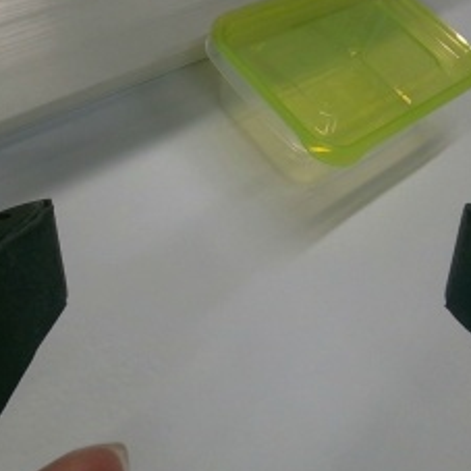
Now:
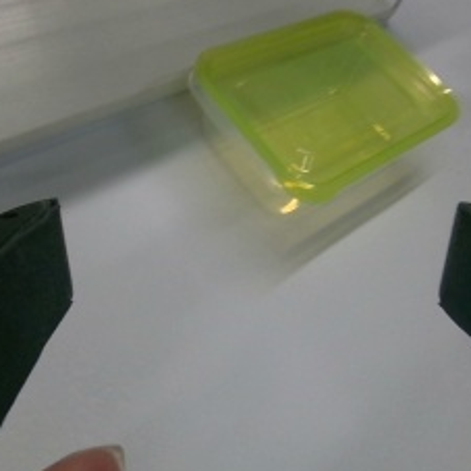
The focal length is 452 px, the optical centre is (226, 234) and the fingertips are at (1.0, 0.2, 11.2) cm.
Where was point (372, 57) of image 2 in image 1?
[393, 17]
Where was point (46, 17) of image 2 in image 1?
out of view
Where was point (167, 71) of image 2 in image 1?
[183, 39]
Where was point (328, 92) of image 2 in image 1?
[349, 54]
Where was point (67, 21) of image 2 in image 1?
out of view
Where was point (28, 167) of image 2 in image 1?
[45, 141]
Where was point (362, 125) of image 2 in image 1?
[384, 88]
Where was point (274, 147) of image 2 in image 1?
[297, 111]
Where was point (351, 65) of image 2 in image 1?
[372, 26]
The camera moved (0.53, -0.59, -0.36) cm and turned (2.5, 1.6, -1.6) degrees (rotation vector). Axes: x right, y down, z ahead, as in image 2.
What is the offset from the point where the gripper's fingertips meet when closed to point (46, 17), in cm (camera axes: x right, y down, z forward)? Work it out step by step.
Same point in image 1: out of view, so can't triangulate
Depth by eye ~ 29.5 cm
Right of the camera = (x - centre x) * depth / focal length = (46 - 226) * 29.5 / 452 = -11.7 cm
Down from the camera = (y - centre y) * depth / focal length = (17 - 234) * 29.5 / 452 = -14.2 cm
From the fingertips = (right, down, depth) - fingertips = (-11.7, -14.2, 29.5) - (1.0, 0.2, 11.2) = (-12.7, -14.4, 18.3) cm
Would the fingertips close on that exact spot? no
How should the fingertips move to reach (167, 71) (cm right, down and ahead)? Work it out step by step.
Same point in image 1: (183, 39)
Lens distortion: small
Corrected for the turn = (183, 39) rotated by (-2.5, -1.6, 1.6) degrees = (176, 60)
Parallax in y = 60 - 71 = -11 px
Pixels from centre = 60 - 234 = -174 px
Depth = (focal length * move down - pixels from centre * move ahead) / parallax = (452 * (-0.59) - (-174) * (-0.36)) / (-11) = (-266.68 - 62.64) / (-11) = -329.32 / (-11) = 29.9 cm
Right of the camera = (x - centre x) * depth / focal length = (167 - 226) * 29.9 / 452 = -3.9 cm
Down from the camera = (y - centre y) * depth / focal length = (71 - 234) * 29.9 / 452 = -10.8 cm
From the fingertips = (right, down, depth) - fingertips = (-3.9, -10.8, 29.9) - (1.0, 0.2, 11.2) = (-4.9, -11.0, 18.7) cm
Would the fingertips close on that exact spot? no
